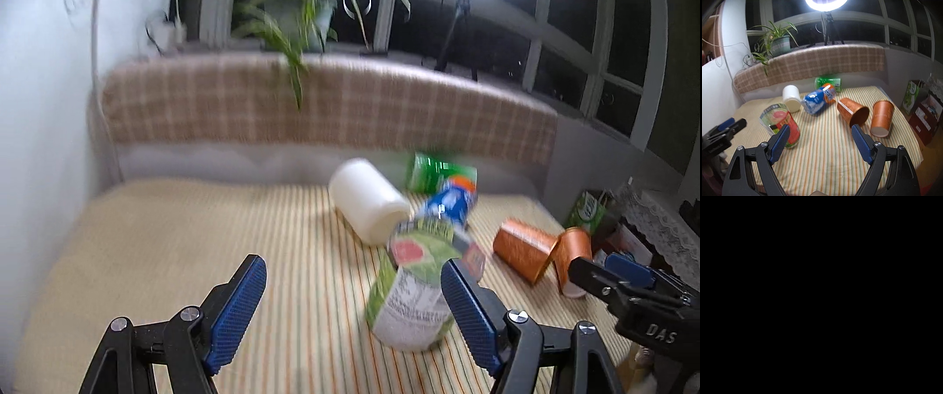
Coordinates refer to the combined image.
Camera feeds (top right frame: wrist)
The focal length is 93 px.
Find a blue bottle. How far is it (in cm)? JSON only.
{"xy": [818, 100], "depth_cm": 29.4}
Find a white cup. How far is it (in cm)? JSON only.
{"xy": [791, 98], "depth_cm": 30.1}
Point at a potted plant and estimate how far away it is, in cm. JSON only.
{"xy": [778, 43], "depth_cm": 42.7}
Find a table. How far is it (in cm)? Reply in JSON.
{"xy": [822, 158], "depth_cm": 18.7}
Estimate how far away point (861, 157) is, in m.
0.169
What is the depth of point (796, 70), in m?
0.408
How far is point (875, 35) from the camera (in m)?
0.857
